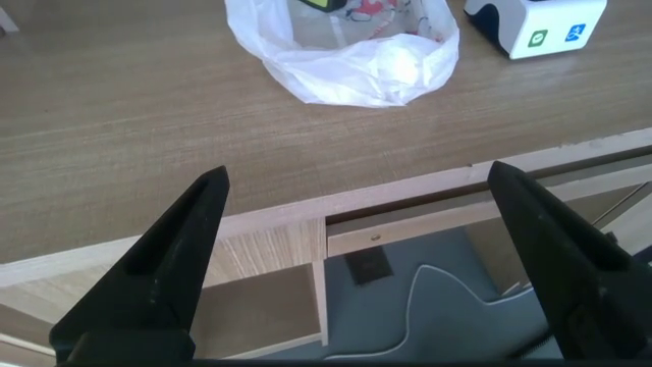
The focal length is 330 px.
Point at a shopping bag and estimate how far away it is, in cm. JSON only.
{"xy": [346, 51], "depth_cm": 25.4}
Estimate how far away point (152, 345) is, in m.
0.063
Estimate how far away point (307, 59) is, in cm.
27.1
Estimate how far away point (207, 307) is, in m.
0.762
